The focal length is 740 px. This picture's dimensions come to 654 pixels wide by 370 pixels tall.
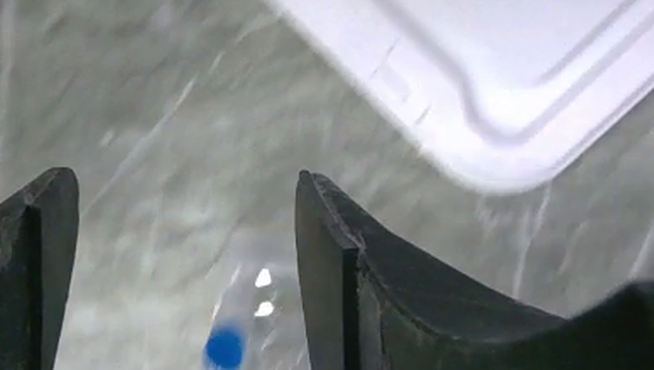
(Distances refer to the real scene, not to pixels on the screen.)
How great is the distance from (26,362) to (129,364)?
0.760 ft

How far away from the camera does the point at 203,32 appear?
0.298m

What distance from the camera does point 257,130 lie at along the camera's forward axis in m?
0.309

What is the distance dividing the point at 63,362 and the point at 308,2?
0.196 metres

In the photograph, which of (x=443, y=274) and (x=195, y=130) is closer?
(x=443, y=274)

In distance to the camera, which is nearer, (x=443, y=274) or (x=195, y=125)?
(x=443, y=274)

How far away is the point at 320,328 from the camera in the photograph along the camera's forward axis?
116 millimetres

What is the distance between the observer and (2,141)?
1.007 feet

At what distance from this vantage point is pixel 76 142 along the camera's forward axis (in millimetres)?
308

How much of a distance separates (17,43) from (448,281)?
26.2 cm

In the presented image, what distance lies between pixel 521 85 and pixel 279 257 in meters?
0.121

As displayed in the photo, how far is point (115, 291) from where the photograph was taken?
1.063 ft

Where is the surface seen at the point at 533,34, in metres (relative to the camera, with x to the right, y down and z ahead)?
(0.077, -0.057, 0.286)

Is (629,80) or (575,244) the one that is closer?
(629,80)

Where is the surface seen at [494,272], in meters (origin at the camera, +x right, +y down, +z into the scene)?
(0.068, 0.035, 0.325)

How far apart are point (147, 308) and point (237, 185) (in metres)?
0.070

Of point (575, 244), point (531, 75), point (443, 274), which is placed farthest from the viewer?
point (575, 244)

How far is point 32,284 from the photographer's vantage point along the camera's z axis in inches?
4.44

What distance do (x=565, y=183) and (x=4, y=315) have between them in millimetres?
261

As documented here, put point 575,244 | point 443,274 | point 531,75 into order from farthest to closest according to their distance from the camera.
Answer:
point 575,244
point 531,75
point 443,274

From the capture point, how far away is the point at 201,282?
32.4 centimetres

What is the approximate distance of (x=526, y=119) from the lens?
0.295 meters

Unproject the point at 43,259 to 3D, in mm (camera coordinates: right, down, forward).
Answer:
(-48, 13, 119)
